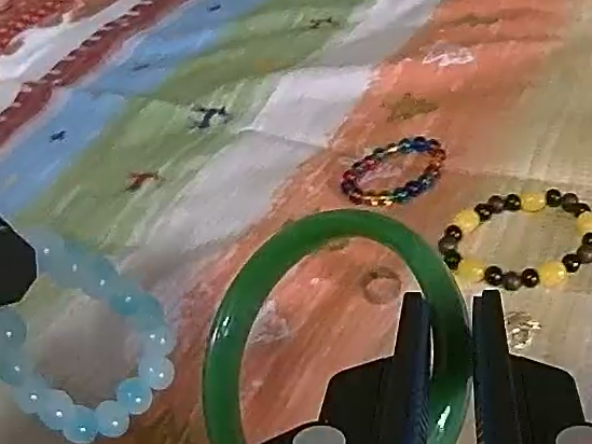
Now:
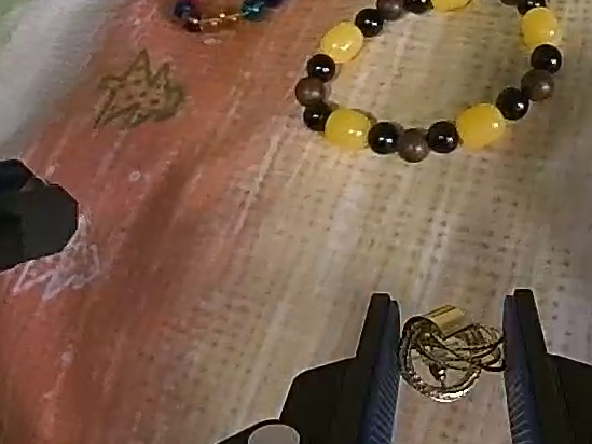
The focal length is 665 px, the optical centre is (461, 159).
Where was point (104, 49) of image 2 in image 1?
[284, 201]
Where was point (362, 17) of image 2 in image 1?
[479, 208]
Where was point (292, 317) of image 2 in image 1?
hidden
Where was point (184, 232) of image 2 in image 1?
[357, 316]
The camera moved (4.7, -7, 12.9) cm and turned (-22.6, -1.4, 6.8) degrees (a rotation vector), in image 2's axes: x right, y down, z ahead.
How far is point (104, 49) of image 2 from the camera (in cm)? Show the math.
Same point in image 1: (284, 201)
Lens distortion: too large to triangulate
Depth ~ 24.8 cm
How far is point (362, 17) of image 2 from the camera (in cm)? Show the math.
Same point in image 1: (479, 208)
Lens distortion: small
Corrected for the turn = (479, 208) rotated by (22.6, 1.4, -6.8) degrees = (486, -65)
Shift in x = 486 - 362 = 124 px
Pixels from centre = 486 - 461 = 25 px
Depth = (focal length * move right - pixels from centre * move ahead) / shift = (665 * 4.7 - 25 * 12.9) / 124 = (3125.5 - 322.5) / 124 = 2803 / 124 = 22.6 cm
